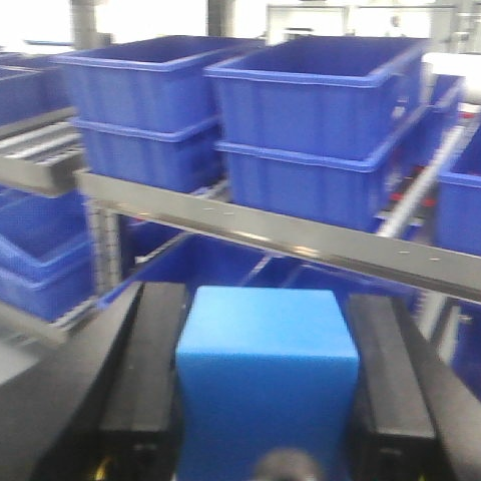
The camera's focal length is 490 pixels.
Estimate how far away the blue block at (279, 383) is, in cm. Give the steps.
Actual span ≈ 3.2 cm
Opposite edges: (180, 383), (355, 383)
Span in the image = 355 − 180 = 175 px
Distance from the camera = focal length × actual span / span in the image = 490 × 3.2 / 175 = 9.0 cm
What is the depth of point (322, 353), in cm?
9.0
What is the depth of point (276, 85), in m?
0.955
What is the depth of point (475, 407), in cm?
7.9
